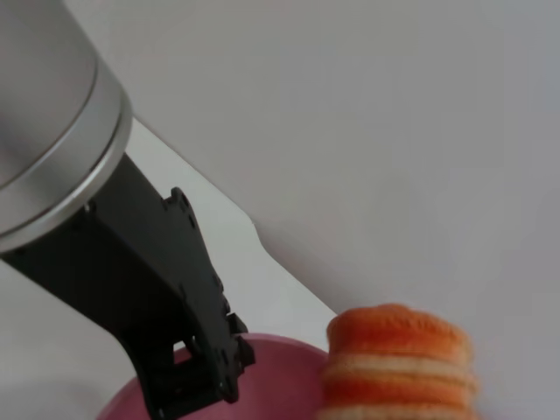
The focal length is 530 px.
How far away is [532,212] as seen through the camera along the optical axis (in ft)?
1.197

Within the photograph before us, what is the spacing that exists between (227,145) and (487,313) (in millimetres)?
277

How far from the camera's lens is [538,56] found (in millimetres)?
325

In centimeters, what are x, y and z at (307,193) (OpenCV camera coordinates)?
(2.0, -1.6, 48.3)

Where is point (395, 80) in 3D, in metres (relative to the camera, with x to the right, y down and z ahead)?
(0.080, -0.096, 0.389)

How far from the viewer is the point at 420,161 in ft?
1.322

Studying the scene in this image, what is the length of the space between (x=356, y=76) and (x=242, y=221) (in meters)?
0.195

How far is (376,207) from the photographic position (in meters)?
0.444

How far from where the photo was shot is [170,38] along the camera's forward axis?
49.6 centimetres

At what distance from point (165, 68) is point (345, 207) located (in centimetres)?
22.3

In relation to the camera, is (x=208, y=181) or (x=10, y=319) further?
(x=208, y=181)

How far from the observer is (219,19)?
0.456 meters

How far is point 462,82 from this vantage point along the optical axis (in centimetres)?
36.1

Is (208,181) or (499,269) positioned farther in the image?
(208,181)

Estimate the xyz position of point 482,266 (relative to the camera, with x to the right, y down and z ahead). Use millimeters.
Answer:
(149, 42, 404)

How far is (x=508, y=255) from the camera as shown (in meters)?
0.388

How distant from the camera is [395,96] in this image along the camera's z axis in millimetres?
394

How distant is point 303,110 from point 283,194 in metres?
0.089

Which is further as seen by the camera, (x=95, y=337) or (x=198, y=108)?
(x=198, y=108)

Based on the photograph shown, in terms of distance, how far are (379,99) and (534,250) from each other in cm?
15.5

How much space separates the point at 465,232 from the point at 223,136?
0.797ft
